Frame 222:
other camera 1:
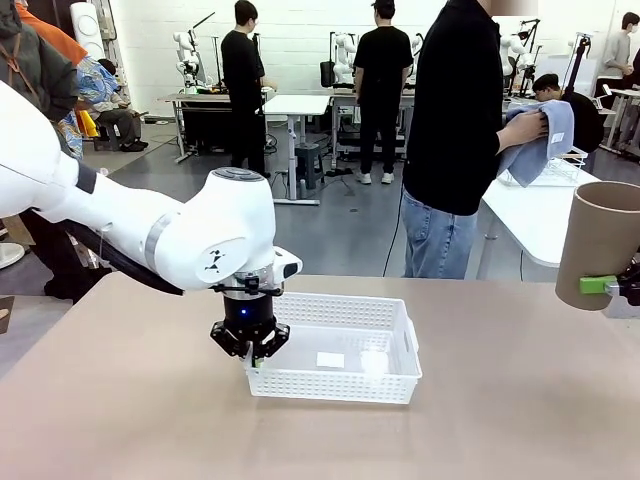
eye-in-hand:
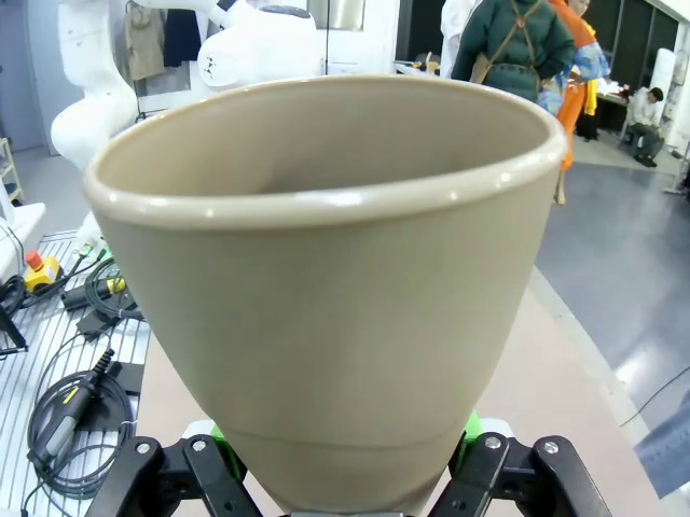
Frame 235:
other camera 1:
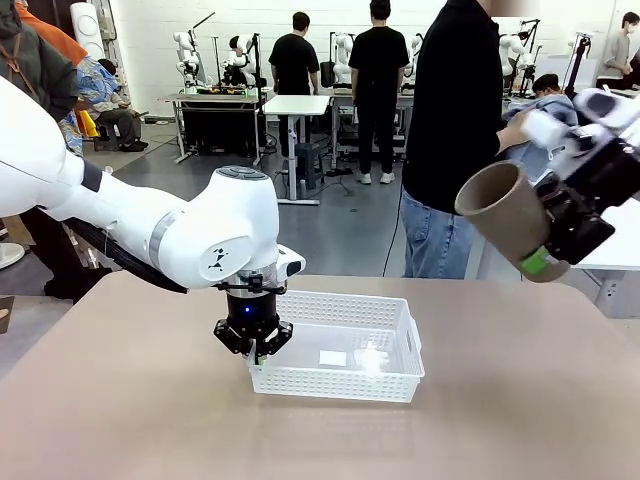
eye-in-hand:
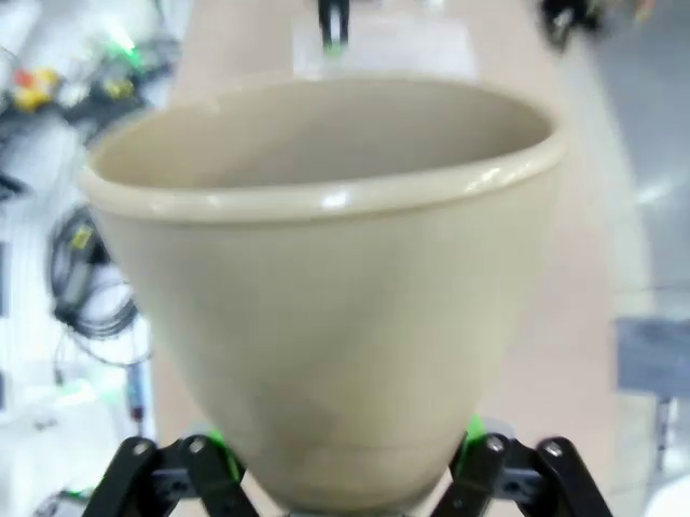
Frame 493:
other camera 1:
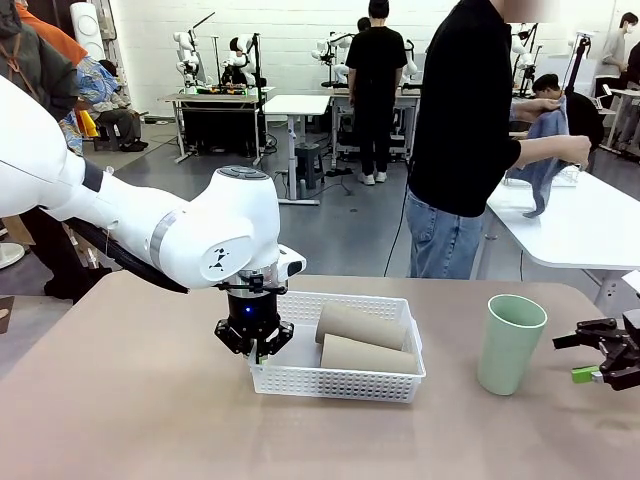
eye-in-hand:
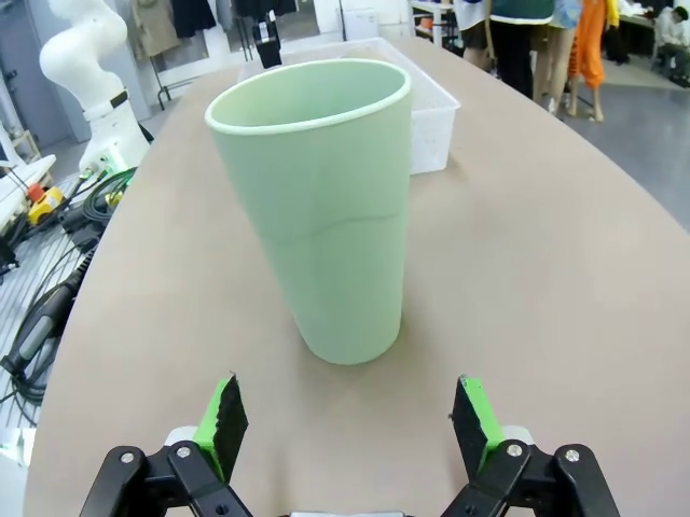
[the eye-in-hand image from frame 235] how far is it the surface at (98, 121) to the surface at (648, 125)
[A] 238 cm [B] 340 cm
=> [A]
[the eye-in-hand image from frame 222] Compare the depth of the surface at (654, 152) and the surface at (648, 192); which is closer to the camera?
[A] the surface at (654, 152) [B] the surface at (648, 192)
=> [B]
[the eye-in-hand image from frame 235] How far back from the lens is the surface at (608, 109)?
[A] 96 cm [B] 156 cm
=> [B]
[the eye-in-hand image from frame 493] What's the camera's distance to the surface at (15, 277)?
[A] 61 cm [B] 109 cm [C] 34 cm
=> [A]
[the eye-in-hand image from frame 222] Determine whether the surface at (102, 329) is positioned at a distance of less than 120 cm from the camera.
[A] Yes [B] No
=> [A]
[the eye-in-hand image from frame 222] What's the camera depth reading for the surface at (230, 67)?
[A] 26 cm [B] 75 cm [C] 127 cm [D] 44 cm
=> [D]
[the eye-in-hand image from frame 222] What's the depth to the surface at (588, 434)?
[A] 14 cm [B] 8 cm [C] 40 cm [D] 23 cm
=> [C]
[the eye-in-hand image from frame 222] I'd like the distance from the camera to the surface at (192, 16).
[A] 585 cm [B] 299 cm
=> [B]
